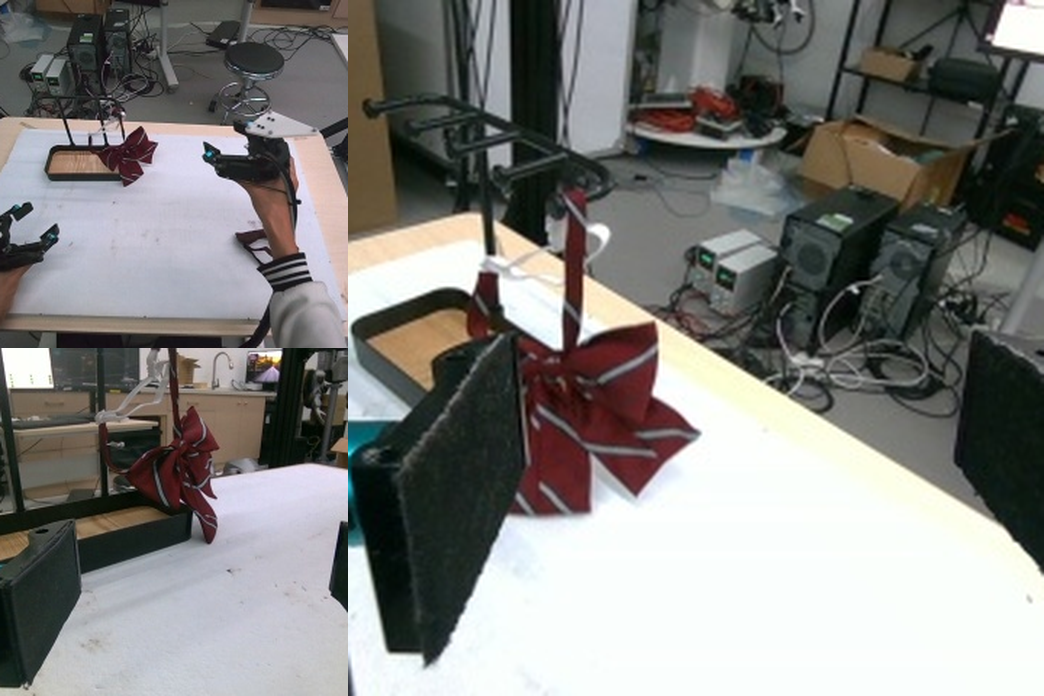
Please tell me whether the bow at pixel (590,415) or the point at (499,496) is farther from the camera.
the bow at pixel (590,415)
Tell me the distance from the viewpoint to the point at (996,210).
8.6 feet
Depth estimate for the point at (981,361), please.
0.3 feet
